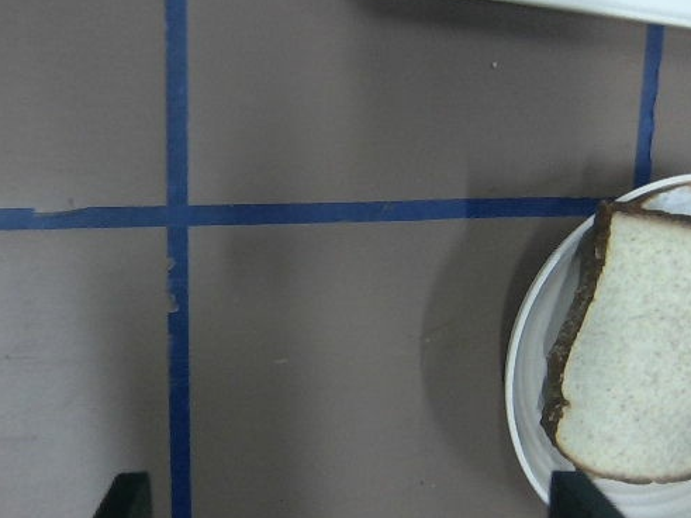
Quick sanity check: is the bread at (642, 407) closer than 400 mm to the end effector tips? Return a boolean.
True
Quick sanity check: is the plate at (681, 513) closer than 700 mm to the end effector tips? Return a boolean.
True
